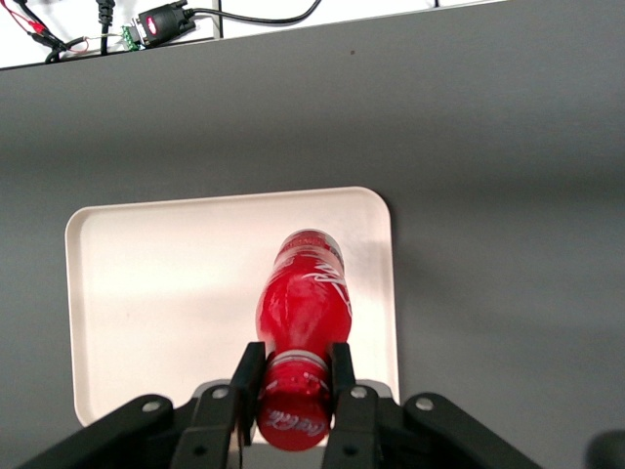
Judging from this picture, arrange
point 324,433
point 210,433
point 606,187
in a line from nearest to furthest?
1. point 210,433
2. point 324,433
3. point 606,187

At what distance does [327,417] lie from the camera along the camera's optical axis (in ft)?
0.39

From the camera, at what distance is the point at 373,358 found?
39.1 cm

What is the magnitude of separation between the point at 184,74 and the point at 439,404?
0.43 meters

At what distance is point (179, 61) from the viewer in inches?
16.48

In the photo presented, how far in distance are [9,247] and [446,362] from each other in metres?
0.52

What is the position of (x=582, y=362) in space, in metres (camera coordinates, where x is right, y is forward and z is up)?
(0.257, 0.361, -0.124)

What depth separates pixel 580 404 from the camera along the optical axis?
0.36 metres

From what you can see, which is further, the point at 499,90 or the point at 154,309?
the point at 154,309

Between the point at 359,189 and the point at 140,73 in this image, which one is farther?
the point at 140,73

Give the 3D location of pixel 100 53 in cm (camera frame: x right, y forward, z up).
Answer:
(-25.0, 42.9, 20.9)

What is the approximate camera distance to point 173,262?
42.3cm

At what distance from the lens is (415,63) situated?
15.07 inches

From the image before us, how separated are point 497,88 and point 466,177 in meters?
0.09

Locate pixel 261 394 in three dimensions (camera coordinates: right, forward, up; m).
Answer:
(-0.018, 0.121, -0.052)

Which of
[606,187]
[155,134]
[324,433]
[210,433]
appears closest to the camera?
[210,433]

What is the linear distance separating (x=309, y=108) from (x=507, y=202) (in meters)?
0.22

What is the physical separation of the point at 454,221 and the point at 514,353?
0.14m

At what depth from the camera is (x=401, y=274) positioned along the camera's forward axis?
1.268 feet

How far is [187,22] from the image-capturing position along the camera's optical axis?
0.41 metres

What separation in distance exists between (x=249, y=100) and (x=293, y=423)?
14.28 inches

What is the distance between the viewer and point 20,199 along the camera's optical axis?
0.45 meters

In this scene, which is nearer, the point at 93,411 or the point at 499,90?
the point at 499,90
